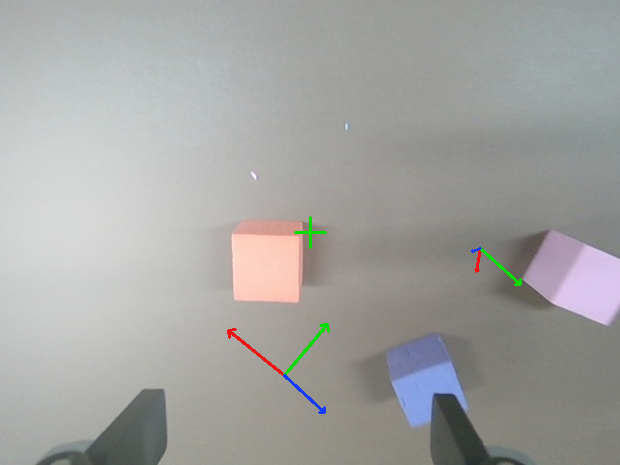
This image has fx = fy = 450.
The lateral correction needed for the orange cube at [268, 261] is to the left.
